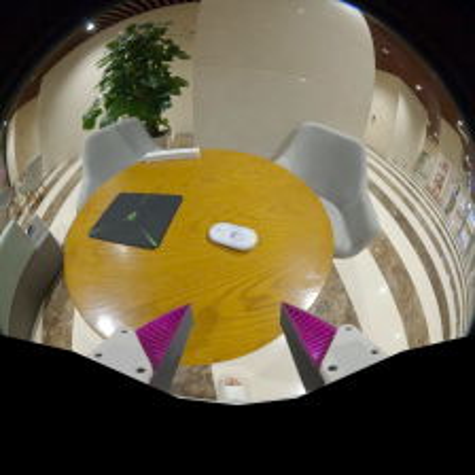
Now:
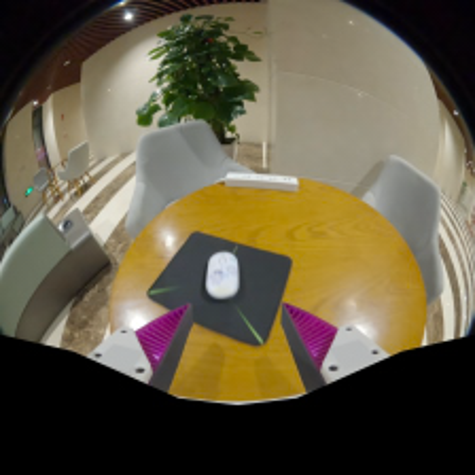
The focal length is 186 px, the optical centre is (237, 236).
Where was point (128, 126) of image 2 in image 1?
[74, 132]
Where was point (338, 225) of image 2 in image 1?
[227, 174]
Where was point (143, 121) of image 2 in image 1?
[87, 126]
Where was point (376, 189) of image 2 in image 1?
[289, 153]
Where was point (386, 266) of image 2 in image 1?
[271, 196]
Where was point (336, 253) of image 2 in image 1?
[220, 190]
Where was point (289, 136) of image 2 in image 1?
[204, 120]
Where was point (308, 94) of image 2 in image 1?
[220, 82]
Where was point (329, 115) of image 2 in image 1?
[240, 97]
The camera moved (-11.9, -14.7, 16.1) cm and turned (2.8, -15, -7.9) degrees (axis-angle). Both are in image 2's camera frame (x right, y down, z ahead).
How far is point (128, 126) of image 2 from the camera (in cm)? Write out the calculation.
In image 1: (74, 132)
Lens distortion: too large to triangulate
Depth ≈ 309.6 cm
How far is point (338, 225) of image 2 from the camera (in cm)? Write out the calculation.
In image 1: (227, 174)
Lens distortion: too large to triangulate
Depth ≈ 45.6 cm
